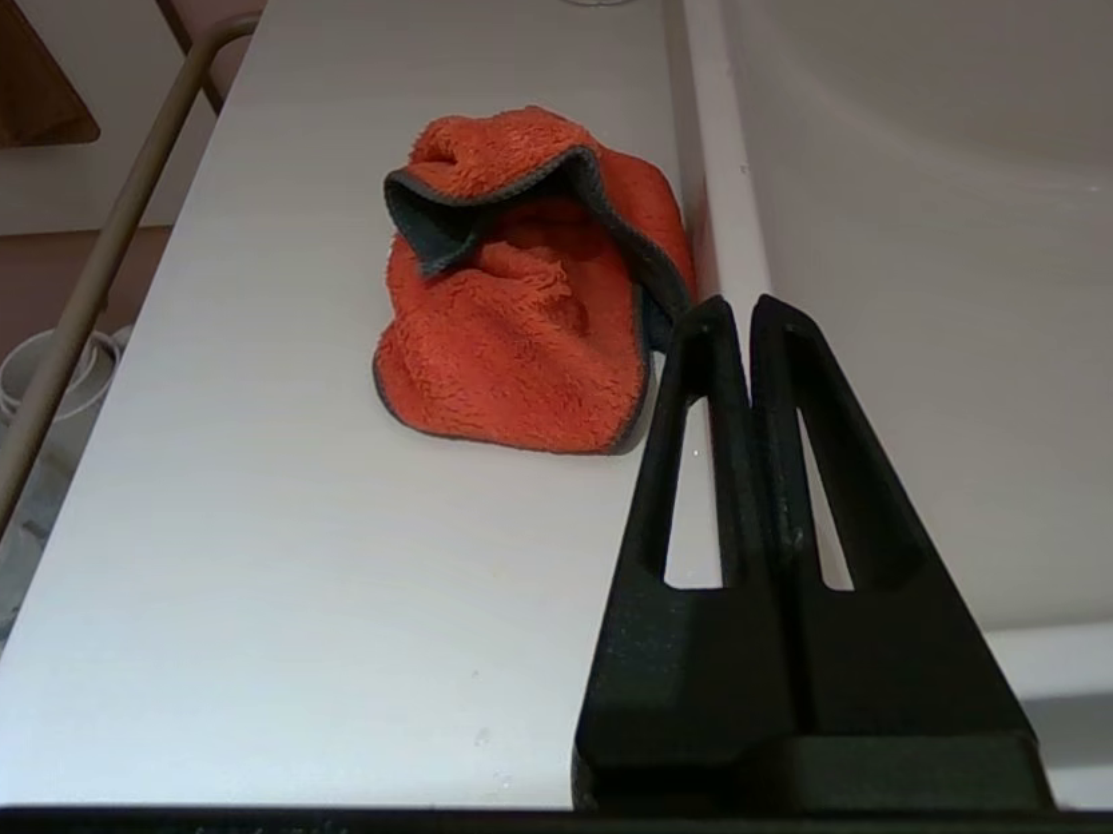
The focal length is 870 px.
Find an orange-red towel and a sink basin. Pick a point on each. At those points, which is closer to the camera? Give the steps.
Orange-red towel: pixel (541, 263), depth: about 28.9 cm
Sink basin: pixel (1017, 116), depth: about 43.8 cm
Comparison: 28.9 < 43.8
Closer to the camera: orange-red towel
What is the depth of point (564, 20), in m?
0.46
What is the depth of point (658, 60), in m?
0.44
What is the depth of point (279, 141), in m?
0.40
